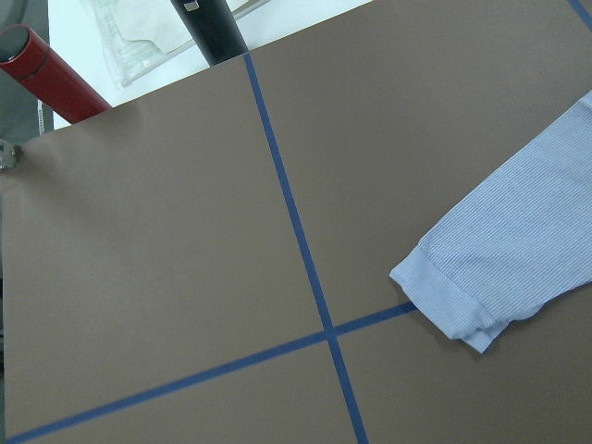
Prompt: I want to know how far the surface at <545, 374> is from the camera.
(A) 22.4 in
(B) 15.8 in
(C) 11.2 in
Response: (B) 15.8 in

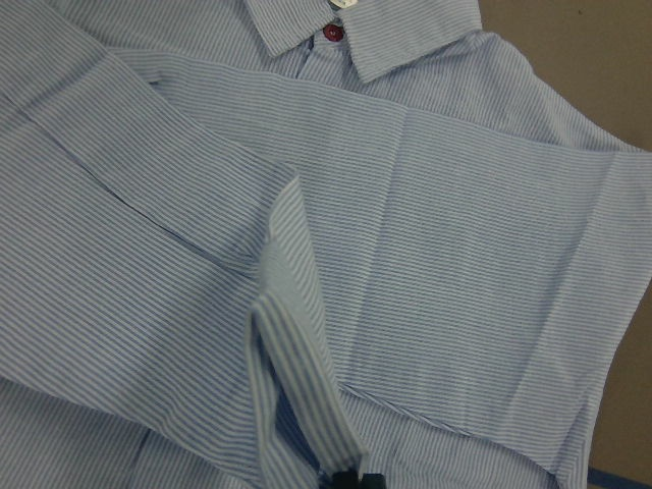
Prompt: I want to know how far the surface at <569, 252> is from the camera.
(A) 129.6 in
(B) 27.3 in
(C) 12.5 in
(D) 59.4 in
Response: (C) 12.5 in

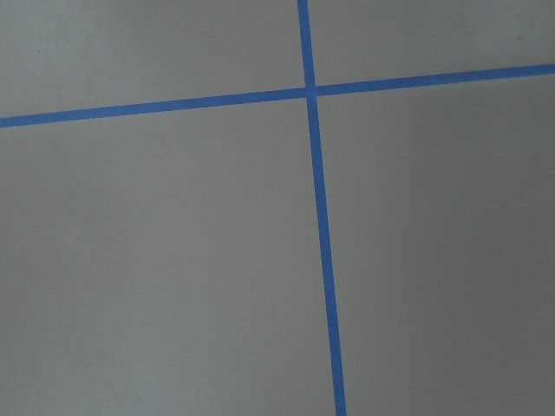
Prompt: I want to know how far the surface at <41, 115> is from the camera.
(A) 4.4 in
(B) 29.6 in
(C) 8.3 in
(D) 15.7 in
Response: (D) 15.7 in

